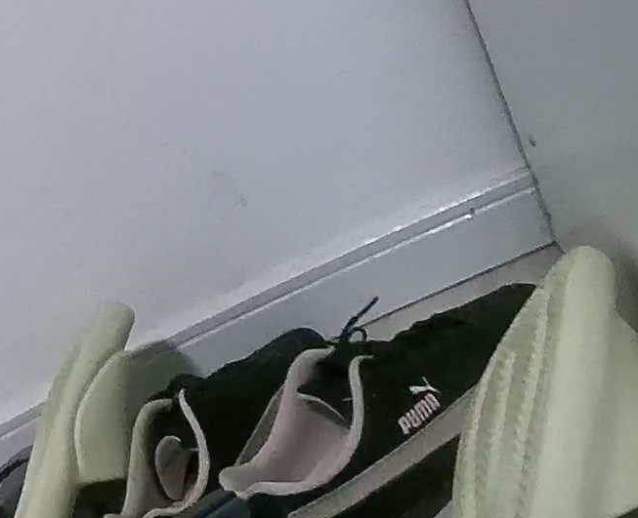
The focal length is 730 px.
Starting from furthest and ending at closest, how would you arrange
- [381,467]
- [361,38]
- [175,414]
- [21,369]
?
[21,369], [361,38], [175,414], [381,467]

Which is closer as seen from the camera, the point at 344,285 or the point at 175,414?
the point at 175,414

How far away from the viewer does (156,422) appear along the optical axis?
427 mm

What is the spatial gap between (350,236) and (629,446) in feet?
1.076

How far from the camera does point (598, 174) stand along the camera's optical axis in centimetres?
32.4

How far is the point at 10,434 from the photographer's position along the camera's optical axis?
2.036 ft

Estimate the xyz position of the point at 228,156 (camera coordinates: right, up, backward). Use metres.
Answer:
(-0.068, 0.075, -0.530)

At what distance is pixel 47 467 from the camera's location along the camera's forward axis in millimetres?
395

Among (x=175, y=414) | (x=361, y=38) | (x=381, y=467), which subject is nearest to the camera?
(x=381, y=467)

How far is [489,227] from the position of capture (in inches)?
21.13

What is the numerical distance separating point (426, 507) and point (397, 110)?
283 mm

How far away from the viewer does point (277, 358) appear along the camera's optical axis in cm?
49.1

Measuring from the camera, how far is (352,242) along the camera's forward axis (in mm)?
556

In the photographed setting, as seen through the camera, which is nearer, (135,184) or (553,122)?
(553,122)

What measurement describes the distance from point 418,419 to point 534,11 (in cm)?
20.6

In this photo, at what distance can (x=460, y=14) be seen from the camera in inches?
19.09

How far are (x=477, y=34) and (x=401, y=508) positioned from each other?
0.327 meters

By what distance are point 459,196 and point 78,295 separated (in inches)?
12.38

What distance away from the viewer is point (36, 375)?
0.606 m

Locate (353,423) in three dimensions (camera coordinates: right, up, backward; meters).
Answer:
(0.015, -0.079, -0.342)

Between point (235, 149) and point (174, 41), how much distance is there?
3.62 inches

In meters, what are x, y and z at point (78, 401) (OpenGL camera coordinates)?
(-0.150, -0.082, -0.423)

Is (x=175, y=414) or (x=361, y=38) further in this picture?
(x=361, y=38)
